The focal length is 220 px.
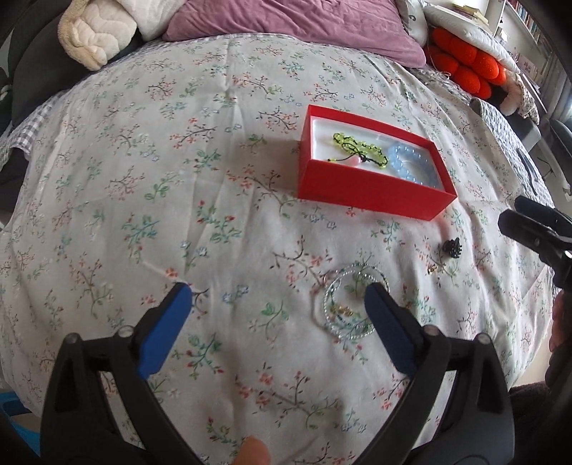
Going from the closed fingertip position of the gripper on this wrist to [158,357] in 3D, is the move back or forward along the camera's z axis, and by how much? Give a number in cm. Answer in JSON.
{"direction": "back", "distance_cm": 6.3}

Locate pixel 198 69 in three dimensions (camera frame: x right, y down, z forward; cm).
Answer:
(-13.3, -26.4, 28.9)

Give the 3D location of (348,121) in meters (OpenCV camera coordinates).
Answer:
(0.083, -0.121, 0.226)

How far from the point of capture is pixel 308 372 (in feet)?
0.471

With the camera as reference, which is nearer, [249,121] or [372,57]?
[249,121]

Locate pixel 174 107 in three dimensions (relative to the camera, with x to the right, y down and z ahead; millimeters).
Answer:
(-151, -174, 267)

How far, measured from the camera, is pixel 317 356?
0.152 metres

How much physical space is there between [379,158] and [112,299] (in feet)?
0.991

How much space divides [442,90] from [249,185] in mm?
645

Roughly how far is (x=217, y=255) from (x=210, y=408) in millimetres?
131

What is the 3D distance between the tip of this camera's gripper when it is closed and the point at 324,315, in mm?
71

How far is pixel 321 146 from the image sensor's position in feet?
0.688

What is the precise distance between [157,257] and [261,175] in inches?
5.20

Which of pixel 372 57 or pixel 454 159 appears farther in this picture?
pixel 372 57

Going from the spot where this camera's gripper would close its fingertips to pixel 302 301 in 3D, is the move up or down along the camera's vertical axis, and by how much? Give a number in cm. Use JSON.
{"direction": "down", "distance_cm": 2.9}

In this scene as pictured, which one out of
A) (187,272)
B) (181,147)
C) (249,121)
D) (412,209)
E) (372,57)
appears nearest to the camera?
(187,272)

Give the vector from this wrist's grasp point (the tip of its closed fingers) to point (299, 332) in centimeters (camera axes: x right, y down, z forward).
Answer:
(1.9, 5.2, 3.2)

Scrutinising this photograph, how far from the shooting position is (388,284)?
187 mm

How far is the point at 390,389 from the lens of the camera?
0.135m

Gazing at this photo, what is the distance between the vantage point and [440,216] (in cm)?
23.1

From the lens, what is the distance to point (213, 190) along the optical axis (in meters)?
0.212

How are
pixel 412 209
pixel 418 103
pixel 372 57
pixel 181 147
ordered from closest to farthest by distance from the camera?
pixel 412 209 < pixel 181 147 < pixel 418 103 < pixel 372 57

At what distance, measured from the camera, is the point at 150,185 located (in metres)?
0.208

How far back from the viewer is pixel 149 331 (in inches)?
2.65

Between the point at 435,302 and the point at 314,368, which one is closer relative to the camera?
the point at 314,368

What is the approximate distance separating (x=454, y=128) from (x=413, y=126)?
15.6 cm

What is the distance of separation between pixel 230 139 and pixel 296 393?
27.0 centimetres
